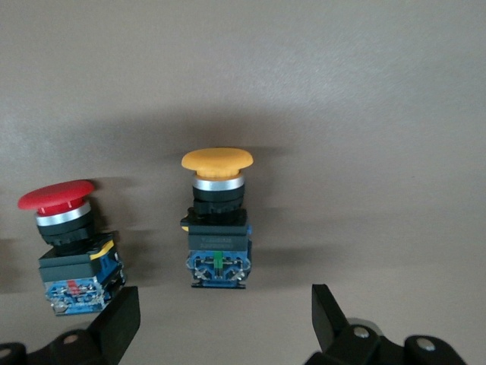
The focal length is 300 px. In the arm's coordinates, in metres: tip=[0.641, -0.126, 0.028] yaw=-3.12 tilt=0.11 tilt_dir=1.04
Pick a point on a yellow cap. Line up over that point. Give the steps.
Yellow cap: at (222, 163)
Going straight down, the gripper lands at: (227, 281)
Offset right in the image ≈ 0.000 m
Offset up in the image ≈ 0.070 m
Image right, in the arm's axes = (cos(yaw), sin(yaw)) = (cos(-3.12), sin(-3.12)) = (-1.000, -0.022)
Image up, in the arm's axes = (-sin(yaw), cos(yaw)) = (0.022, -1.000)
Move = offset right × image right + offset up × image up = 0.000 × (-1.000, -0.022) + 0.070 × (0.022, -1.000) = (0.002, -0.070) m
Goal = tip + move = (0.641, -0.126) + (0.002, -0.070) = (0.643, -0.196) m
Distance to move = √(0.002² + (-0.070)²) = 0.070 m
Lined up before the move (within 0.02 m)? 0.070 ≥ 0.02, so no
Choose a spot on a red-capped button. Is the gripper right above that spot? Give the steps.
Red-capped button: at (58, 198)
Going straight down, the gripper lands at: (227, 281)
Offset right in the image ≈ -0.095 m
Offset up in the image ≈ 0.051 m
Image right, in the arm's axes = (cos(yaw), sin(yaw)) = (cos(-3.12), sin(-3.12)) = (-1.000, -0.022)
Image up, in the arm's axes = (-sin(yaw), cos(yaw)) = (0.022, -1.000)
Move = offset right × image right + offset up × image up = -0.095 × (-1.000, -0.022) + 0.051 × (0.022, -1.000) = (0.096, -0.049) m
Goal = tip + move = (0.641, -0.126) + (0.096, -0.049) = (0.737, -0.175) m
Distance to move = √(0.096² + (-0.049)²) = 0.108 m
Lined up (within 0.02 m)? 0.108 ≥ 0.02, so no
